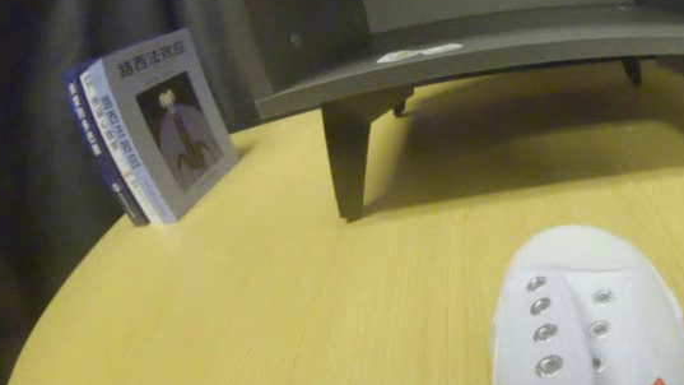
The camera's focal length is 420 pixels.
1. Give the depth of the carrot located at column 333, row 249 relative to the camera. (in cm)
I can't see the carrot here.
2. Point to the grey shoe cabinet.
column 498, row 41
